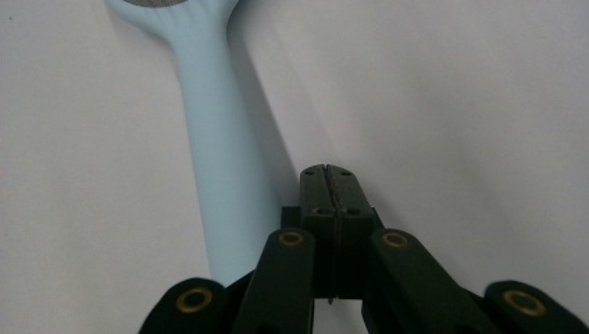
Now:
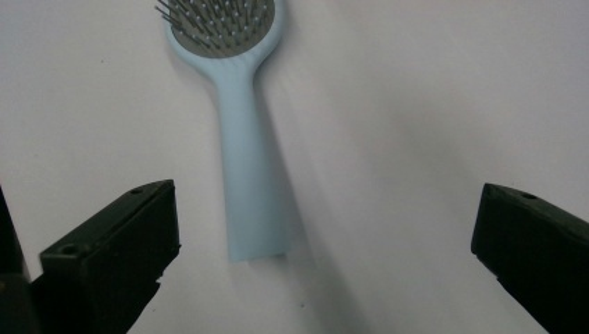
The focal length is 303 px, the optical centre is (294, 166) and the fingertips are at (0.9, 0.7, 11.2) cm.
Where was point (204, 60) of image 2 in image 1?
[146, 11]
